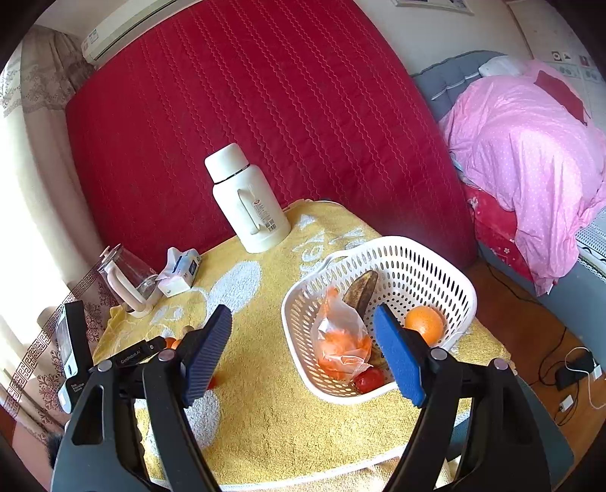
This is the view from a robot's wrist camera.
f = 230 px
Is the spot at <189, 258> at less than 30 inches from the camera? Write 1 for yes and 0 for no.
1

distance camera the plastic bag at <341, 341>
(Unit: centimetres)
~17.4 centimetres.

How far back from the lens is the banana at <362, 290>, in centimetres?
~25.4 centimetres.

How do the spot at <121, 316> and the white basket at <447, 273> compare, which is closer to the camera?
The white basket at <447, 273>.

